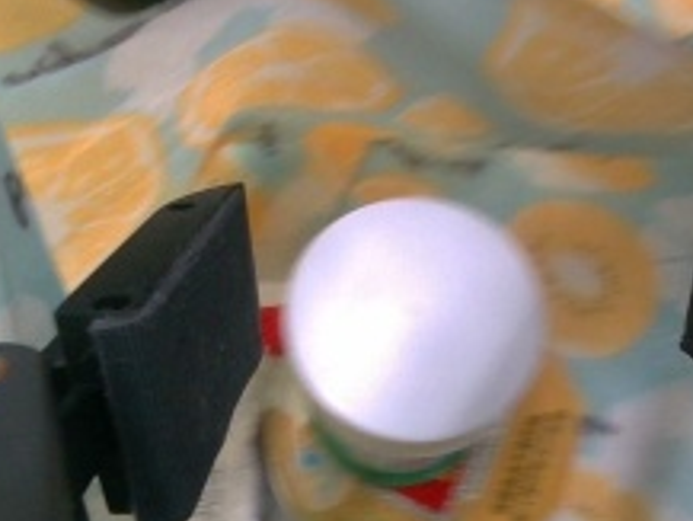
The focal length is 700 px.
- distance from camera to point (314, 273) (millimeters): 113
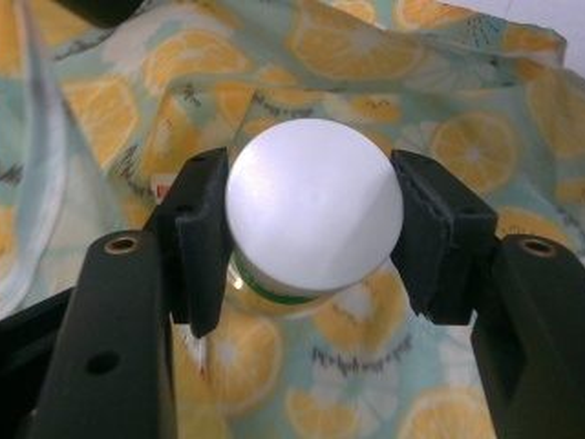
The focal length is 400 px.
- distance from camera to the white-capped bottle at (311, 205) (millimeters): 83
